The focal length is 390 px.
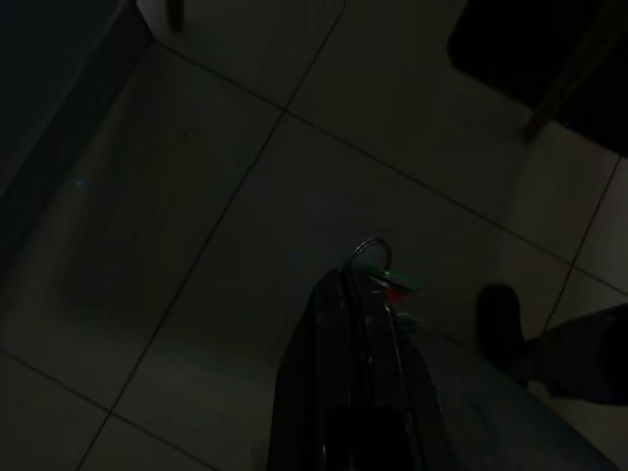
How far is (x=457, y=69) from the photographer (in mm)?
724

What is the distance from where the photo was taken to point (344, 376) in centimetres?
7.1

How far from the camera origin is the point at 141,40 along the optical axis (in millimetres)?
685

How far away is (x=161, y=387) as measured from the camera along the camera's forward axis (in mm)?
650

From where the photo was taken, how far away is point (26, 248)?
67.1 cm

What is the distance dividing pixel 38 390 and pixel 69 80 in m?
0.507

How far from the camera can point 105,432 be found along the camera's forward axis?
64.1cm

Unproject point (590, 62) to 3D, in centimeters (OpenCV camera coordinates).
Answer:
(38.5, -24.5, 53.9)

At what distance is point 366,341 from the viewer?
7.4 centimetres

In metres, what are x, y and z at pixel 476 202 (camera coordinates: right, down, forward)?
(0.289, -0.063, 0.696)

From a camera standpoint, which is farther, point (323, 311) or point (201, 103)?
point (201, 103)

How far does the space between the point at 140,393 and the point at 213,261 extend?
24.9cm

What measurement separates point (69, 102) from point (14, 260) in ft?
0.946

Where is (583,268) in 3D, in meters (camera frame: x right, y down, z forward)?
(0.482, 0.054, 0.694)

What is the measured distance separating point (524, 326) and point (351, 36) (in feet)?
1.983

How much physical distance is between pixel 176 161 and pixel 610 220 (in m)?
0.789

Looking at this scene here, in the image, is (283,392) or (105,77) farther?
(105,77)

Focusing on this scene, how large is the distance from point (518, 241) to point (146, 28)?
2.490 feet

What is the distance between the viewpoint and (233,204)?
68.1cm

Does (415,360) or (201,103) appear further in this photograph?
(201,103)

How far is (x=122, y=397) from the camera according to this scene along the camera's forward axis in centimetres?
64.8
